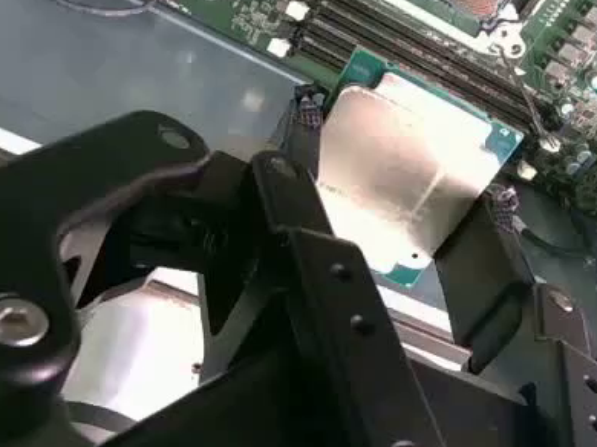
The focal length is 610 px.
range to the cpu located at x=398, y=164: 150 mm
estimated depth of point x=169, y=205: 106 mm
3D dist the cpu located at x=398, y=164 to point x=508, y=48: 179 mm
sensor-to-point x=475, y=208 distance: 151 mm
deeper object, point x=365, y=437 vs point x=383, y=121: point x=383, y=121
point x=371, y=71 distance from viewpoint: 144 mm
